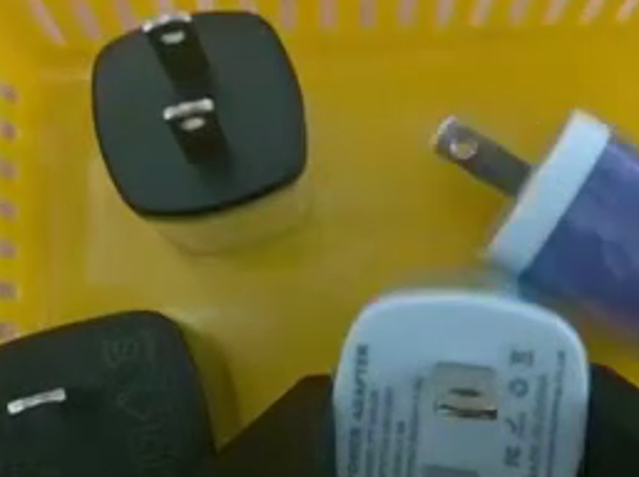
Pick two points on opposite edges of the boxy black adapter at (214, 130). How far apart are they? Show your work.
Physical size ≈ 3.0 cm
Edge pixels: (95, 130), (304, 130)
Size in the image = 304 − 95 = 209 px
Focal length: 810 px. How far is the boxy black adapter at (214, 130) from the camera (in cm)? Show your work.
Distance = focal length × physical size / size in the image = 810 × 3.0 / 209 = 11.6 cm
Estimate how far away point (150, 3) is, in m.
0.13
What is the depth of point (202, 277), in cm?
14.7
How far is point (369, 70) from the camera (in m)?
0.15
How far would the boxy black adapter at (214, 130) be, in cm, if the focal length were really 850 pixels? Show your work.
Distance = focal length × physical size / size in the image = 850 × 3.0 / 209 = 12.2 cm
